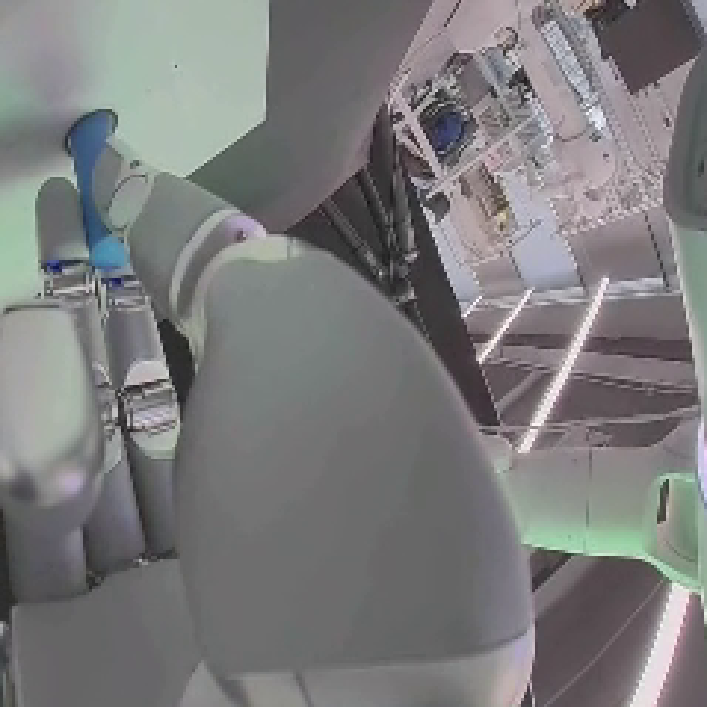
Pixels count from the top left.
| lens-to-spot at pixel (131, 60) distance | 99 mm |
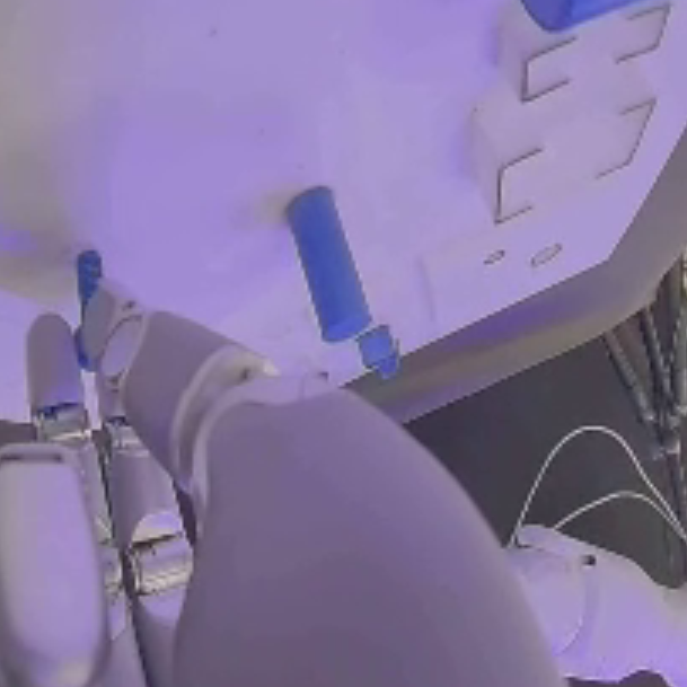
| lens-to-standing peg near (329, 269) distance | 141 mm |
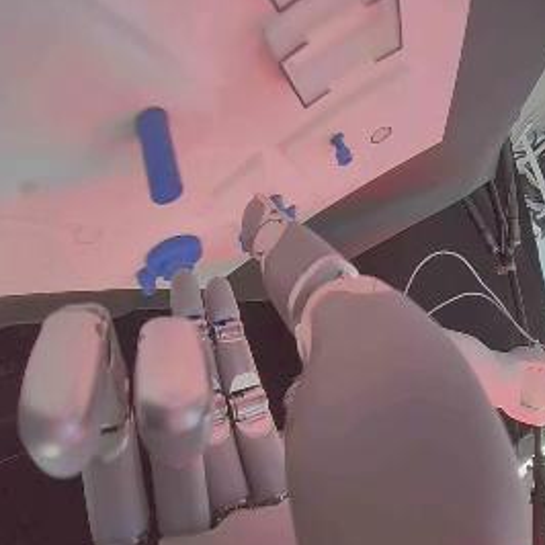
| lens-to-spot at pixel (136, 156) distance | 165 mm |
